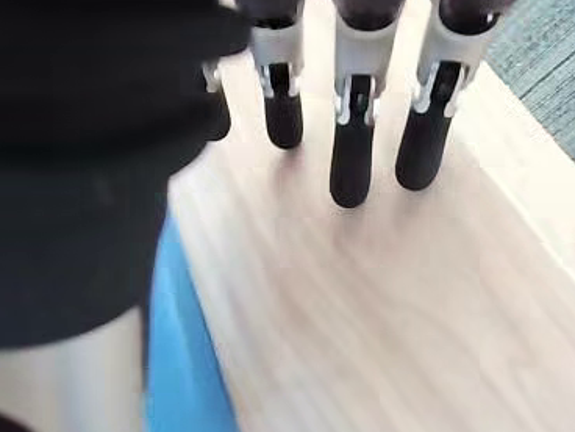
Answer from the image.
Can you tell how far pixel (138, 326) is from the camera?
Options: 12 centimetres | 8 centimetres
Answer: 8 centimetres
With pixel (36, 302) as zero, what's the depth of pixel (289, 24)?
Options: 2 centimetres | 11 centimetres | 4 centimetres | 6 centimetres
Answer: 11 centimetres
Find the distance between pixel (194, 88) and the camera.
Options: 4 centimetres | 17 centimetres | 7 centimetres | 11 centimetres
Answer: 7 centimetres
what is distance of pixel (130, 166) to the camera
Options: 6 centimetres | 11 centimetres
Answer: 6 centimetres
